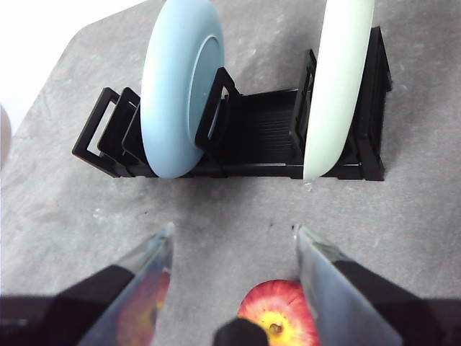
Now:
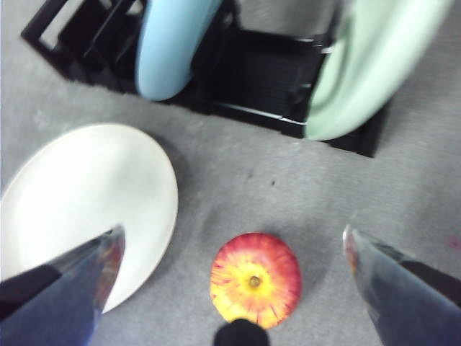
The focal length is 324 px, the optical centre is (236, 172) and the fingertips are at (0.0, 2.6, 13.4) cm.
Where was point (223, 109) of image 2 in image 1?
[236, 169]
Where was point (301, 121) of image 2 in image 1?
[302, 163]
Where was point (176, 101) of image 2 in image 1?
[198, 172]
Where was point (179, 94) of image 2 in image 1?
[197, 165]
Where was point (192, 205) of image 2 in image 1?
[225, 264]
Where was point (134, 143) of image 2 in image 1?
[170, 217]
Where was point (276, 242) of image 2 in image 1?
[289, 285]
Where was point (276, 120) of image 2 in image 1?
[282, 168]
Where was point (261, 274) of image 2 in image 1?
[280, 320]
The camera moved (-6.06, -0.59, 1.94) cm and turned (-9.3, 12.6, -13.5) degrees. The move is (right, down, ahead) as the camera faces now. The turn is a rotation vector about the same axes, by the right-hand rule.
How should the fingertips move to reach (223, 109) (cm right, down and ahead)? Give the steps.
Match in image 1: (236, 169)
Lens distortion: small
With the camera's turn undone = (236, 169) rotated by (9.3, -12.6, 13.5) degrees = (171, 107)
Shift in x = 171 − 223 = -52 px
Pixels from centre = 171 − 236 = -65 px
Depth = (focal length × move right − pixels from centre × move ahead) / shift = (324 × (-6.06) − (-65) × 1.94) / (-52) = (-1963.44 − (-126.1)) / (-52) = -1837.34 / (-52) = 35.3 cm
Right of the camera = (x − centre x) × depth / focal length = (223 − 236) × 35.3 / 324 = -1.4 cm
Down from the camera = (y − centre y) × depth / focal length = (109 − 172) × 35.3 / 324 = -6.9 cm
Offset = (right, down, depth) − fingertips = (-1.4, -6.9, 35.3) − (0.0, 2.6, 13.4) = (-1.4, -9.5, 21.9) cm
Between the fingers? no
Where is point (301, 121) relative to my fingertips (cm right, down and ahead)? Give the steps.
Match in image 1: (302, 163)
Lens distortion: small
With the camera's turn undone = (302, 163) rotated by (9.3, -12.6, 13.5) degrees = (237, 118)
Shift in x = 237 − 301 = -64 px
Pixels from centre = 237 − 236 = 1 px
Depth = (focal length × move right − pixels from centre × move ahead) / shift = (324 × (-6.06) − 1 × 1.94) / (-64) = (-1963.44 − 1.94) / (-64) = -1965.38 / (-64) = 30.7 cm
Right of the camera = (x − centre x) × depth / focal length = (301 − 236) × 30.7 / 324 = 6.2 cm
Down from the camera = (y − centre y) × depth / focal length = (121 − 172) × 30.7 / 324 = -4.8 cm
Offset = (right, down, depth) − fingertips = (6.2, -4.8, 30.7) − (0.0, 2.6, 13.4) = (6.2, -7.4, 17.3) cm
Between the fingers? no
